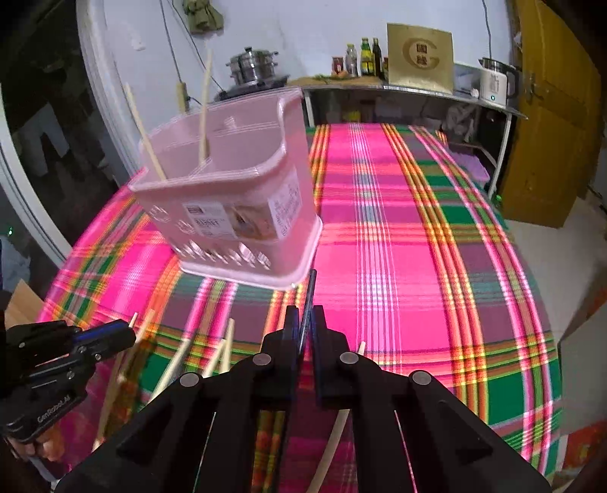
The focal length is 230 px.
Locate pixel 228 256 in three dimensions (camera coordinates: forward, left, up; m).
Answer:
(0.191, 0.062, -0.001)

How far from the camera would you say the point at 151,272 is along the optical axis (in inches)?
9.46

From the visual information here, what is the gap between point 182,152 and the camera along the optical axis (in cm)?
17.1

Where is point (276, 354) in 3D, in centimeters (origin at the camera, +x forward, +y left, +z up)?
(8.1, 0.9, -3.7)

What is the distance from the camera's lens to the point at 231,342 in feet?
0.560

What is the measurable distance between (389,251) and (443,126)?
1.337 meters

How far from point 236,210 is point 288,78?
1.488m

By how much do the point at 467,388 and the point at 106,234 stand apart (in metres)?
0.557

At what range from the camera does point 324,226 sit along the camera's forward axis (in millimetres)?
242

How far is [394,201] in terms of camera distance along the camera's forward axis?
25.4 centimetres

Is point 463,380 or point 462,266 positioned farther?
point 462,266

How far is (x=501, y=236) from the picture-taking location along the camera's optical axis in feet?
0.618

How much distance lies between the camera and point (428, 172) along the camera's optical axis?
287 mm

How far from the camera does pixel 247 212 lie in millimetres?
143

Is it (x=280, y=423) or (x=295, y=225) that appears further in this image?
(x=295, y=225)

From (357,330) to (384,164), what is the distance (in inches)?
10.18

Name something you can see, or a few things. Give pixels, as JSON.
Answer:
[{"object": "dark chopstick", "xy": [309, 300]}]

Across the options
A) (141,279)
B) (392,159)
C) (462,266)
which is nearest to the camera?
(462,266)
